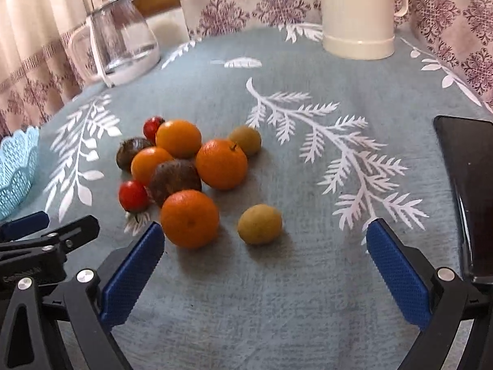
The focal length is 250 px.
Is the small tan round fruit at column 261, row 222 small enough across to fit a 0.04 m opening? Answer in JSON.
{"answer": true}
For the small red tomato at column 134, row 198 and the small tan round fruit at column 261, row 222, which is farther from the camera? Answer in JSON.
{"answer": "small red tomato"}
How far apart, point to point, are the small red tomato at column 134, row 198 and the small tan round fruit at column 261, row 222 in metres? Answer in JSON.
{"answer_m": 0.112}
Please report the distance between the lens and the dark brown fruit at column 172, row 176. [metres] Answer in JSON.
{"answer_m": 0.181}
